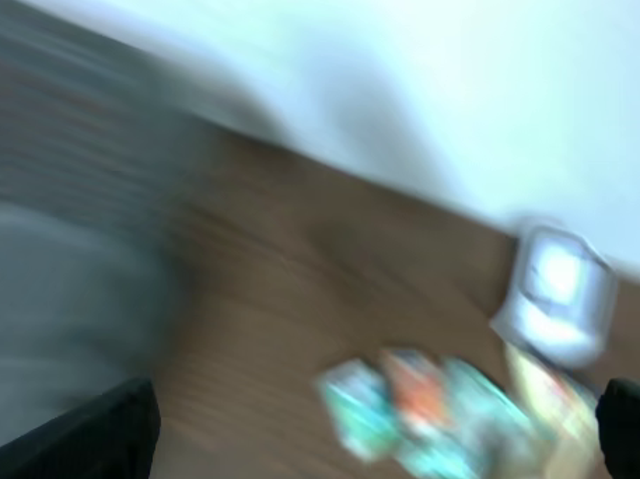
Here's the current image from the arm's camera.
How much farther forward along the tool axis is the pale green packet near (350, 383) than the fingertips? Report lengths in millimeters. 301 millimeters
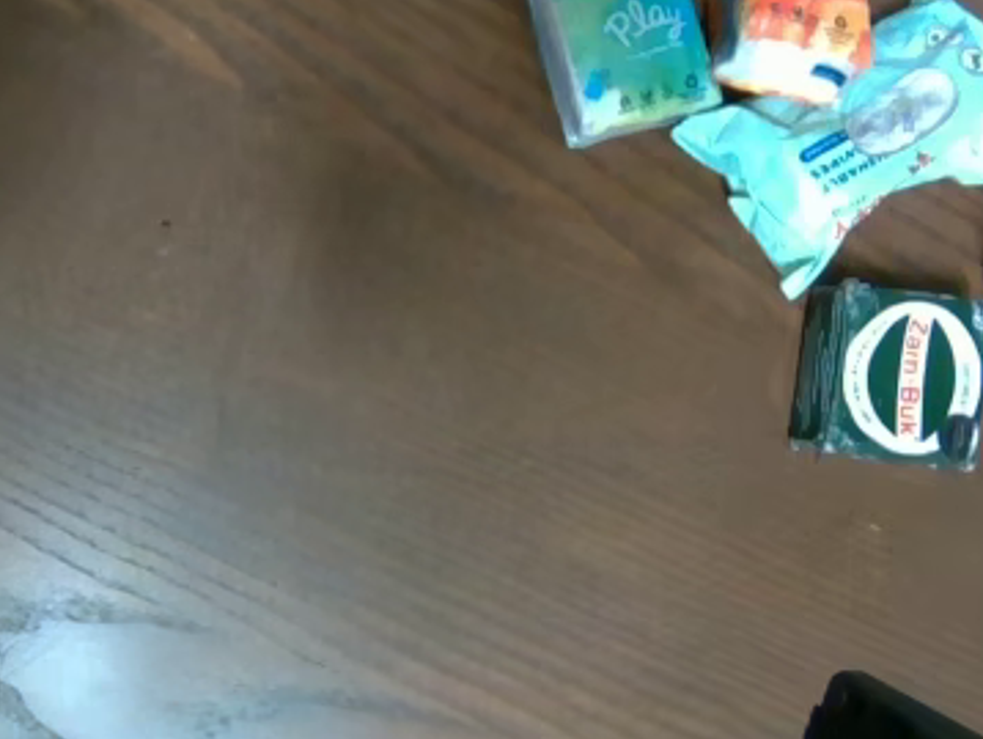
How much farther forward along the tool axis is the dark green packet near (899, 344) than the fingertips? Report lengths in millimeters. 230 millimeters
